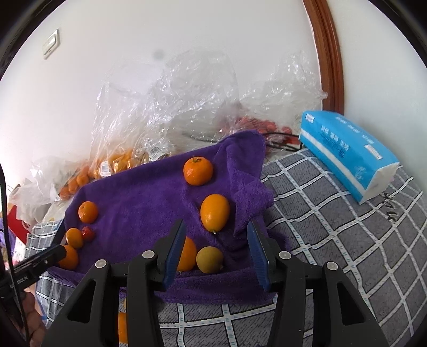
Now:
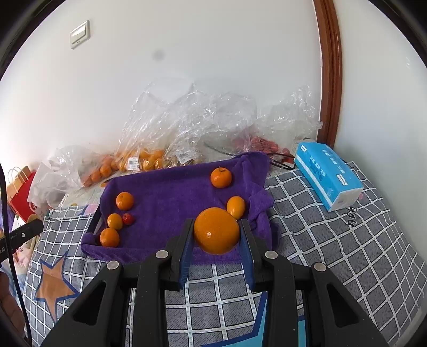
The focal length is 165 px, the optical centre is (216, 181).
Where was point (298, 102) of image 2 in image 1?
[293, 70]
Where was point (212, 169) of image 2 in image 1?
[185, 160]
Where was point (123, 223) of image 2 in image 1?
[83, 239]
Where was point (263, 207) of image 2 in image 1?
[255, 207]
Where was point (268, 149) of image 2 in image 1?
[262, 129]
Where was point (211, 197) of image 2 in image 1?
[184, 199]
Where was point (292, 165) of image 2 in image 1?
[298, 146]
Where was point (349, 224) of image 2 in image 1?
[389, 219]
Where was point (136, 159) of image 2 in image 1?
[107, 163]
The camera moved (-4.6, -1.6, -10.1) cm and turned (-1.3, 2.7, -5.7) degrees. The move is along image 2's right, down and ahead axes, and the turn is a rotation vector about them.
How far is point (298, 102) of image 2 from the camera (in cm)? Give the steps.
In image 1: (293, 70)
Lens distortion: too large to triangulate
Depth ≈ 36.7 cm
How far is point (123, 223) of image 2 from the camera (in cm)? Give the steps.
In image 1: (83, 239)
Lens distortion: too large to triangulate
Depth ≈ 28.3 cm
